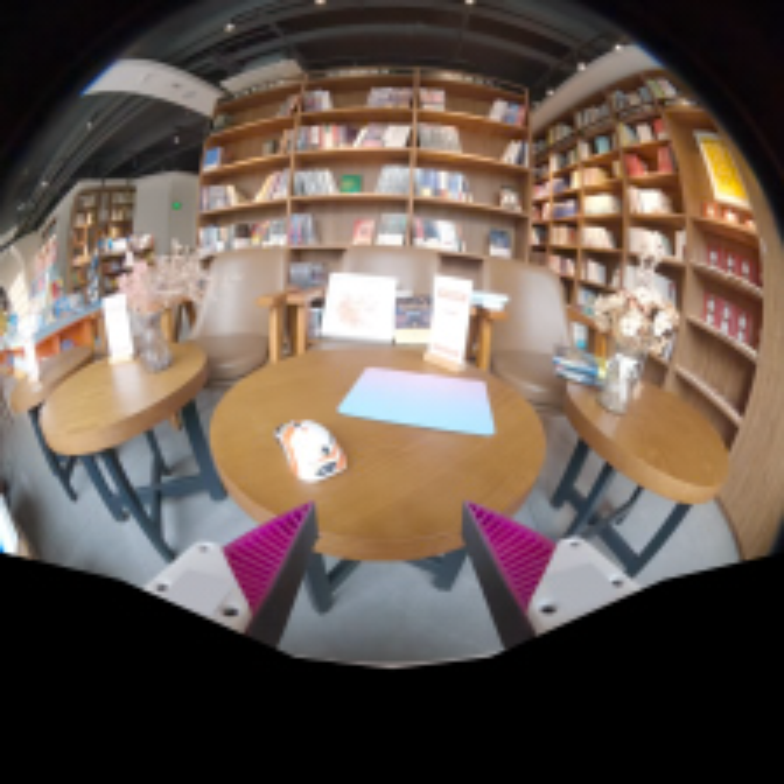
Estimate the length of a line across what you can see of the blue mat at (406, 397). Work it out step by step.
Physical size ≈ 25.6 cm
Edge pixels: (352, 391), (488, 408)
Apparent size = √((488 - 352)² + (408 - 391)²) = 137 px
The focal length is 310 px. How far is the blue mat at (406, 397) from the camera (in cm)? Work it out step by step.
Depth = focal length · physical size / apparent size = 310 · 25.6 / 137 = 57.9 cm
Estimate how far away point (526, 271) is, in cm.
126.4
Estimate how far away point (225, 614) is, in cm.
6.1
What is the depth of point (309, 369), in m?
0.670
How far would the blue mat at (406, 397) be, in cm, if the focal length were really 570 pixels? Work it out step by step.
Depth = focal length · physical size / apparent size = 570 · 25.6 / 137 = 106.5 cm
